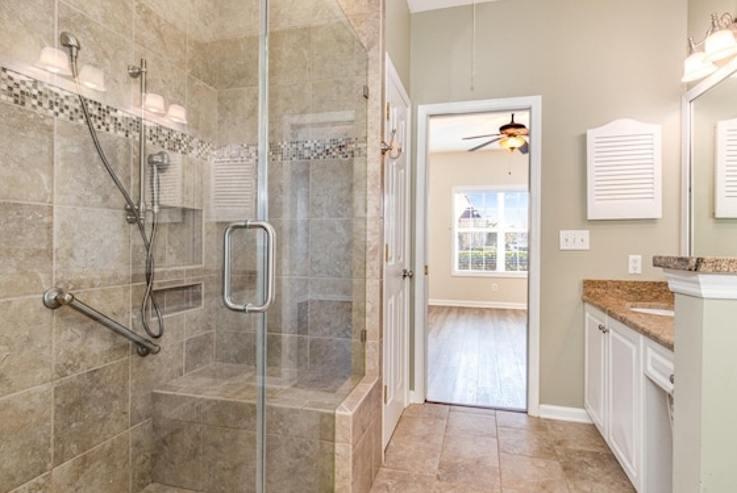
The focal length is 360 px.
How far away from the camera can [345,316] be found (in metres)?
1.90

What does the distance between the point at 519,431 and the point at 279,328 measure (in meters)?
1.68

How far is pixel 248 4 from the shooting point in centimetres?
166

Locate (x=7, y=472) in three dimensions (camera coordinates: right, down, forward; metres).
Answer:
(-1.09, 0.68, 1.16)

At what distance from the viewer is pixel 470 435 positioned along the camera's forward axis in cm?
223

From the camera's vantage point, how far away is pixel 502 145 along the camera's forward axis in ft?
12.6

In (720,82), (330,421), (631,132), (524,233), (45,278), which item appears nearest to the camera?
(45,278)

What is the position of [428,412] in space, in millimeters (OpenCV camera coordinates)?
(431, 1168, 2545)

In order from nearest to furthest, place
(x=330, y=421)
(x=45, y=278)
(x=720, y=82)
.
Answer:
(x=45, y=278)
(x=330, y=421)
(x=720, y=82)

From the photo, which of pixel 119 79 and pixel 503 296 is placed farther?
pixel 503 296

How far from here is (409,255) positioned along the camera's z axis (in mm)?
2668

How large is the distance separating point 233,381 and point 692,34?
3305 mm

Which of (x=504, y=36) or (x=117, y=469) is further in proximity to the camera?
(x=504, y=36)

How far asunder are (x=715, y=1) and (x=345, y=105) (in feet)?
7.21

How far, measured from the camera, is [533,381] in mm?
2479

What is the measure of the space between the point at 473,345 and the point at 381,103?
10.6 ft

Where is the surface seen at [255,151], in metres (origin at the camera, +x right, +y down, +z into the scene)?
(-0.53, -0.45, 1.71)

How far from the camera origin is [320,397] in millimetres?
1659

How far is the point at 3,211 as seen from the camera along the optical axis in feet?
3.71

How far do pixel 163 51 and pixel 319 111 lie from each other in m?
0.72

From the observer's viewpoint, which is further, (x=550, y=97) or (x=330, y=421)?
(x=550, y=97)

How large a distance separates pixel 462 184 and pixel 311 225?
4.98 meters

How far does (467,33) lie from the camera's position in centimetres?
255
